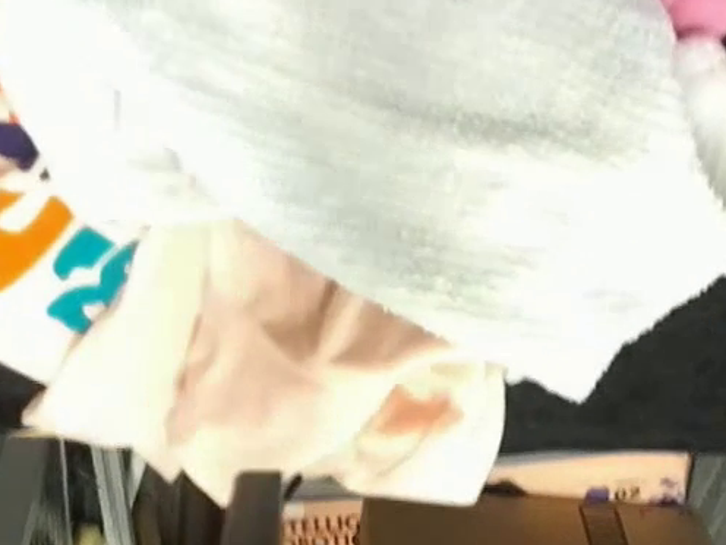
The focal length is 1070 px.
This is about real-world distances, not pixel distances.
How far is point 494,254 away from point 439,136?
36 mm

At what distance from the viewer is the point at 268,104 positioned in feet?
0.90

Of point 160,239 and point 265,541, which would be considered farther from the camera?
point 160,239

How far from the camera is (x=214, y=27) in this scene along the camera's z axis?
0.28m

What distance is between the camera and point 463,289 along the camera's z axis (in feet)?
0.97

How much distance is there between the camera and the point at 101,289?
1.143 ft

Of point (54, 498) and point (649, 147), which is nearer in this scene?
point (649, 147)

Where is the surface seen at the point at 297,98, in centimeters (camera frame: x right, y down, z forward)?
(-1.7, -4.3, 27.6)

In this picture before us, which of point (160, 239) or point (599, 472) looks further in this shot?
point (599, 472)

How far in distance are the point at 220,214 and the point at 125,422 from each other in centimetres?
14.6

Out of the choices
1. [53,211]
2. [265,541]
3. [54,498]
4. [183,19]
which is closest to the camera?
[265,541]

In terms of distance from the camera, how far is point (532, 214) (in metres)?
0.29

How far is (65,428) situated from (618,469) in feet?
2.47

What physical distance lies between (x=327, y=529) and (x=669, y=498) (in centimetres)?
34.7

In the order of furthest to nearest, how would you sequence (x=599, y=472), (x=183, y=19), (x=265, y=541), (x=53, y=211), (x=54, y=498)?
(x=54, y=498), (x=599, y=472), (x=53, y=211), (x=183, y=19), (x=265, y=541)

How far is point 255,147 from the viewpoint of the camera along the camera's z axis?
27.6 cm

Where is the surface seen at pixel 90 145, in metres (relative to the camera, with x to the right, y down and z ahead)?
(-0.069, -0.032, 0.273)

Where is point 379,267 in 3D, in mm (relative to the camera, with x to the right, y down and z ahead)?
(4, -1, 286)

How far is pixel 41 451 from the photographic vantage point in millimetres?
1389

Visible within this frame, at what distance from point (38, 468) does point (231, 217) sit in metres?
1.17

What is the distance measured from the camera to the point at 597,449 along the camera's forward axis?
524 mm

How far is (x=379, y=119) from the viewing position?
0.28 m

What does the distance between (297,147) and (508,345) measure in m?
0.08
